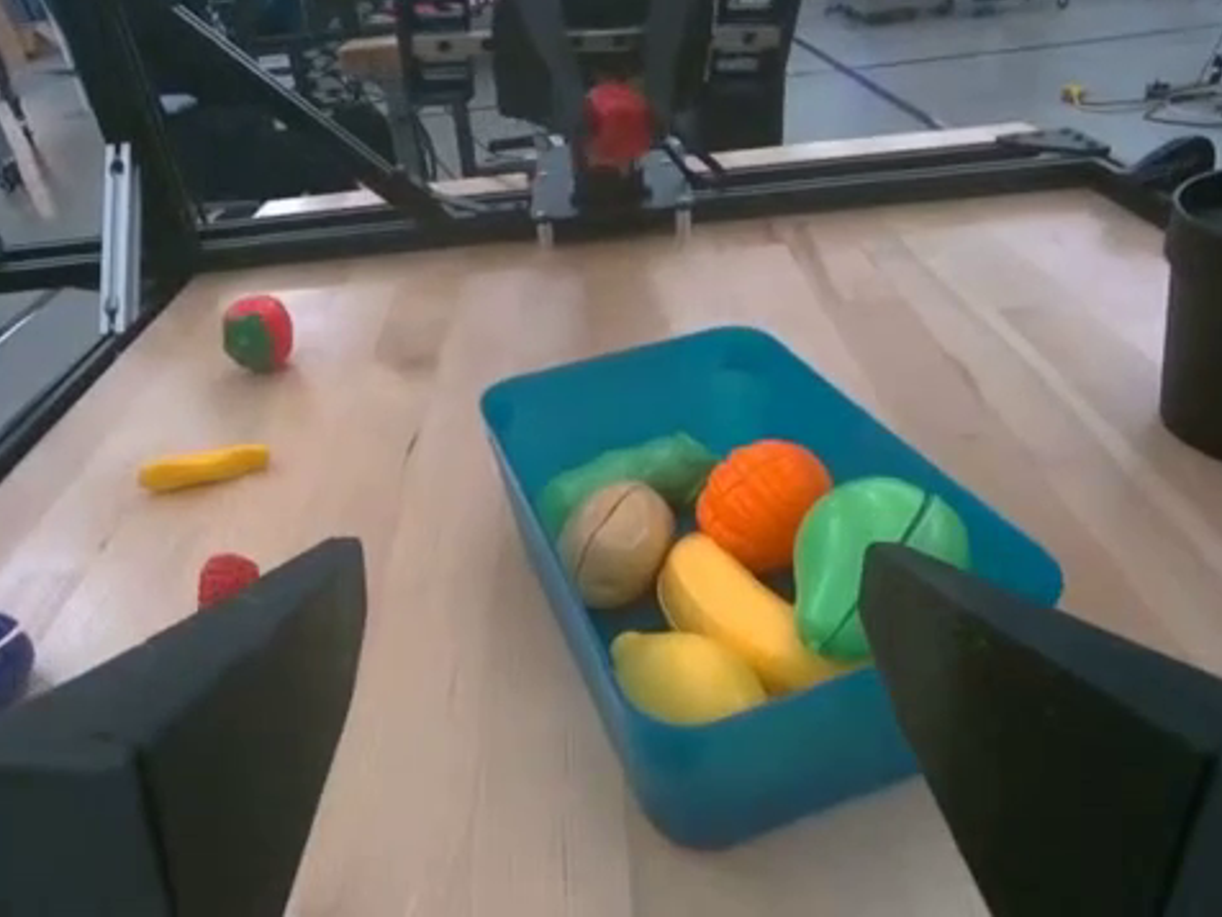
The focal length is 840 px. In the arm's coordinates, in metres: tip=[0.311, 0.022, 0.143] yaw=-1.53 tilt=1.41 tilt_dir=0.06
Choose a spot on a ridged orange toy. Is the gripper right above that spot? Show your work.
Ridged orange toy: at (766, 481)
Spot straight below the gripper: below the picture
Offset right in the picture ≈ 0.059 m
Offset up in the picture ≈ 0.177 m
Picture right, in the arm's axes = (cos(yaw), sin(yaw)) = (cos(-1.53), sin(-1.53)) = (0.041, -0.999)
Picture up, in the arm's axes = (-sin(yaw), cos(yaw)) = (0.999, 0.041)
Move = offset right × picture right + offset up × picture up = 0.059 × (0.041, -0.999) + 0.177 × (0.999, 0.041) = (0.179, -0.052) m
Target = tip + move = (0.311, 0.022) + (0.179, -0.052) = (0.490, -0.030) m
Length of the move = √(0.179² + (-0.052)²) = 0.186 m
Lined up (within 0.02 m)? 0.186 ≥ 0.02, so no
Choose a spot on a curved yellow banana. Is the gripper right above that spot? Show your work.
Curved yellow banana: at (720, 607)
Spot straight below the gripper: below the picture
Offset right in the picture ≈ 0.034 m
Offset up in the picture ≈ 0.131 m
Picture right, in the arm's axes = (cos(yaw), sin(yaw)) = (cos(-1.53), sin(-1.53)) = (0.041, -0.999)
Picture up, in the arm's axes = (-sin(yaw), cos(yaw)) = (0.999, 0.041)
Move = offset right × picture right + offset up × picture up = 0.034 × (0.041, -0.999) + 0.131 × (0.999, 0.041) = (0.132, -0.029) m
Target = tip + move = (0.311, 0.022) + (0.132, -0.029) = (0.443, -0.007) m
Length of the move = √(0.132² + (-0.029)²) = 0.135 m
Lined up (within 0.02 m)? 0.135 ≥ 0.02, so no
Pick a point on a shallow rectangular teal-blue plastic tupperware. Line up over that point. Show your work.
Shallow rectangular teal-blue plastic tupperware: at (738, 774)
Spot straight below the gripper: below the picture
Offset right in the picture ≈ 0.027 m
Offset up in the picture ≈ 0.062 m
Picture right, in the arm's axes = (cos(yaw), sin(yaw)) = (cos(-1.53), sin(-1.53)) = (0.041, -0.999)
Picture up, in the arm's axes = (-sin(yaw), cos(yaw)) = (0.999, 0.041)
Move = offset right × picture right + offset up × picture up = 0.027 × (0.041, -0.999) + 0.062 × (0.999, 0.041) = (0.063, -0.024) m
Target = tip + move = (0.311, 0.022) + (0.063, -0.024) = (0.374, -0.002) m
Length of the move = √(0.063² + (-0.024)²) = 0.067 m
Lined up before the move (within 0.02 m)? 0.067 ≥ 0.02, so no
